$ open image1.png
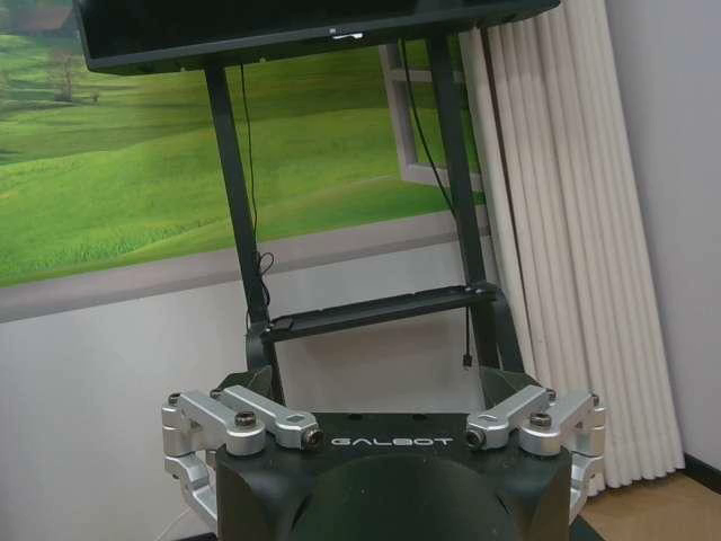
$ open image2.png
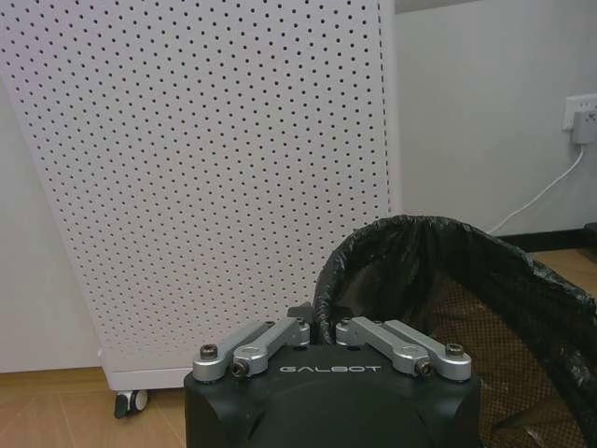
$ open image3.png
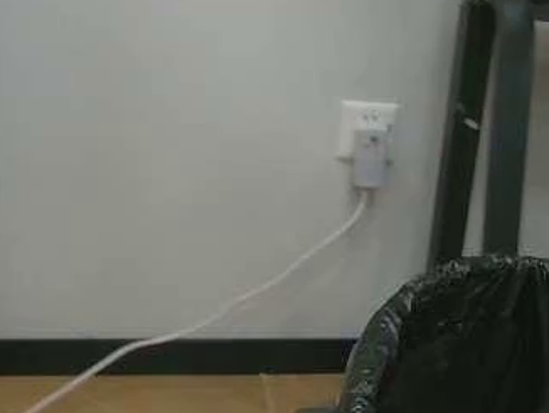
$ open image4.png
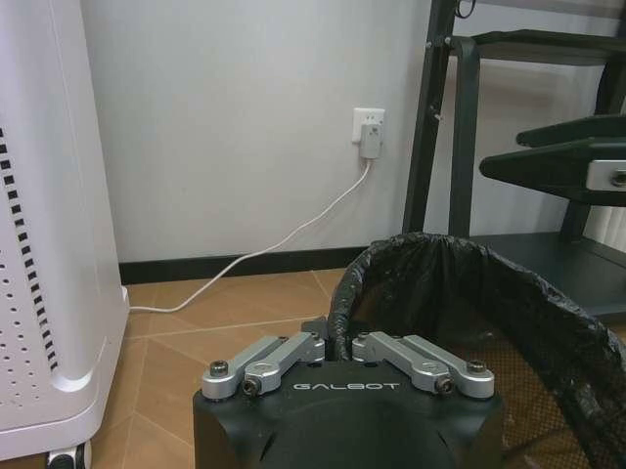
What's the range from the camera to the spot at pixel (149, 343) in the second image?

64.6 cm

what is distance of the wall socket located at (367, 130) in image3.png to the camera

97.4 cm

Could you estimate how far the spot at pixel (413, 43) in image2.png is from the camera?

93.4 cm

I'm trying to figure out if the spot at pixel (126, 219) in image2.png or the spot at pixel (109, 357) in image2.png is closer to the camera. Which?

the spot at pixel (126, 219) in image2.png

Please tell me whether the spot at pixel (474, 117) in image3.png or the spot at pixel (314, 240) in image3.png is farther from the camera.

the spot at pixel (314, 240) in image3.png

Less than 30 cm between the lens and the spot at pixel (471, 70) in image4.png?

nope

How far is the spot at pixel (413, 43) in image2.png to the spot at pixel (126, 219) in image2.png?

81.6 cm

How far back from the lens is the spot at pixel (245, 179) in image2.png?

53.0 cm

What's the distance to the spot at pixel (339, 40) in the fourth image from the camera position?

89.0 cm

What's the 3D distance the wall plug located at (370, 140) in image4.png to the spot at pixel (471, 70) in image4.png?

28.8 cm

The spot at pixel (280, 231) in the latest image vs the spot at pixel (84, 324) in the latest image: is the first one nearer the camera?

nope

